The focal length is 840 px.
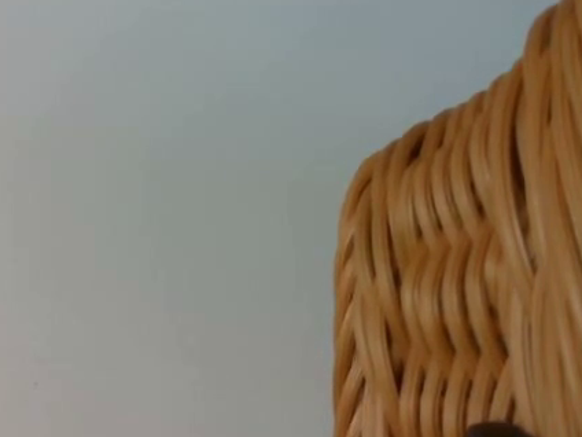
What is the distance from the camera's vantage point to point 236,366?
0.328 metres

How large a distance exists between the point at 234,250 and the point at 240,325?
0.100ft

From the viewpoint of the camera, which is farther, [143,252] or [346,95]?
[346,95]

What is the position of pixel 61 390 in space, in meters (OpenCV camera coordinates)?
(-0.080, 0.060, 0.289)

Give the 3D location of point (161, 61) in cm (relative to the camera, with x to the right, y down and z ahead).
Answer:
(-5.4, -6.5, 35.0)

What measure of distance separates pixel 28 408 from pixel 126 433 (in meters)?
0.037

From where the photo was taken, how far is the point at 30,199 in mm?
302

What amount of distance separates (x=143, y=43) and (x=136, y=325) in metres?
0.118

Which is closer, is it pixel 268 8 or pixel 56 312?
pixel 56 312

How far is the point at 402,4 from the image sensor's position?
43.7 cm

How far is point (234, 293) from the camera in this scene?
33.7cm

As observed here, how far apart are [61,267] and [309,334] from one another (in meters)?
0.108

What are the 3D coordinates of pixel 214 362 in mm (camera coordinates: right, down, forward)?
(-29, 56, 324)

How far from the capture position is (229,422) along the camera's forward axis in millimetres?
320

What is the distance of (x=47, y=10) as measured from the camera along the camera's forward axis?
0.328 m

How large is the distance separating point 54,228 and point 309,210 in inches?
4.53

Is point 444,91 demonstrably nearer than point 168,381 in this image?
No

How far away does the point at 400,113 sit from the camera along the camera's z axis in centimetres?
41.5

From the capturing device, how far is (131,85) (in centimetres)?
33.9

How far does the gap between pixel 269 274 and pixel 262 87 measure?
0.085m

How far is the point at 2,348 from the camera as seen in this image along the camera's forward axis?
11.09 inches
